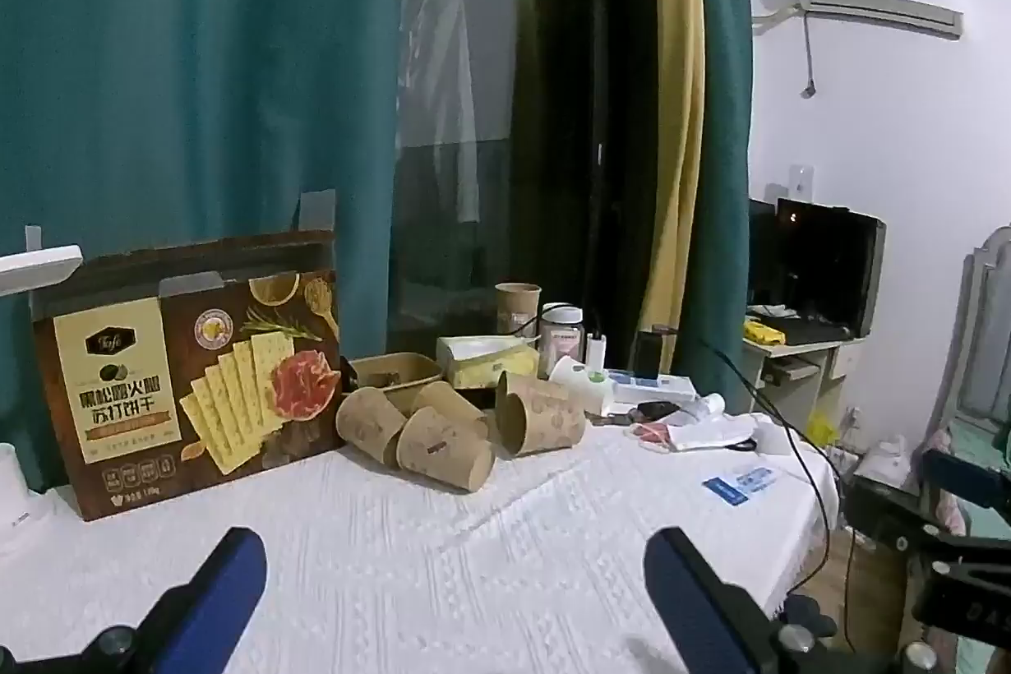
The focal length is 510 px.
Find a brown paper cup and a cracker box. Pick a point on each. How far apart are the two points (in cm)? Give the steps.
Brown paper cup: pixel (438, 449), depth ≈ 50.4 cm
Cracker box: pixel (191, 367), depth ≈ 45.1 cm
Gap in the image plane ≈ 25.5 cm
Depth gap = 50.4 - 45.1 = 5.3 cm
Distance = sqrt(gap in the image plane^2 + depth gap^2) = sqrt(25.5^2 + 5.3^2) = 26.0 cm
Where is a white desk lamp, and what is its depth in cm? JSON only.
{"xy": [27, 270], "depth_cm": 26.9}
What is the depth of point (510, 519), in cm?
47.2
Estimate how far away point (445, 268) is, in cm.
145.6
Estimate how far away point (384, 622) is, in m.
0.346
